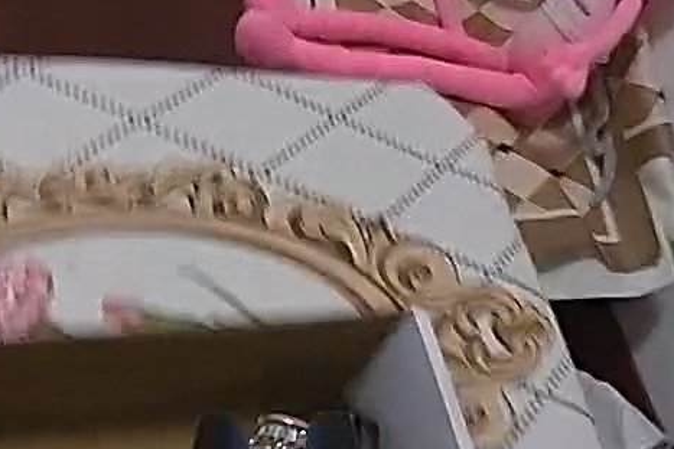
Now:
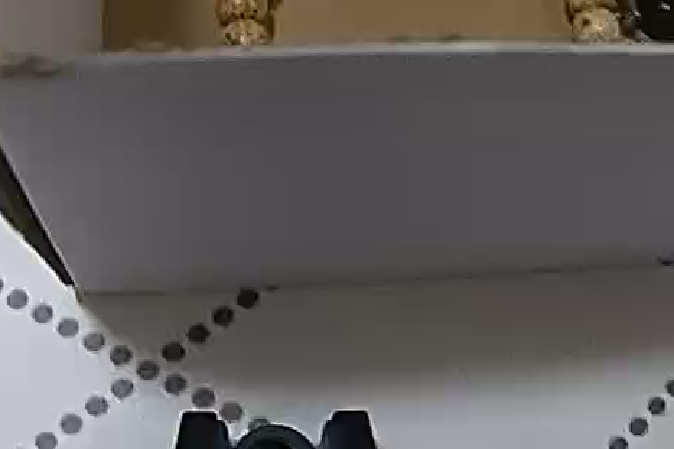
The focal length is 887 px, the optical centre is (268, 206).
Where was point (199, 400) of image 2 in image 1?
out of view
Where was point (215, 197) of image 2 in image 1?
out of view
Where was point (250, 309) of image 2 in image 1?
out of view
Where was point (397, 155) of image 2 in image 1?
out of view
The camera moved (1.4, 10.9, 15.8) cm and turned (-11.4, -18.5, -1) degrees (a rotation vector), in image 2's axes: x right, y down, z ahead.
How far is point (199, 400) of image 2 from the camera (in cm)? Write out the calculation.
Same point in image 1: out of view, so can't triangulate
Depth by eye ≈ 13.4 cm
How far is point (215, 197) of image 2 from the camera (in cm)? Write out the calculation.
Same point in image 1: out of view, so can't triangulate
Depth by eye ≈ 10.4 cm
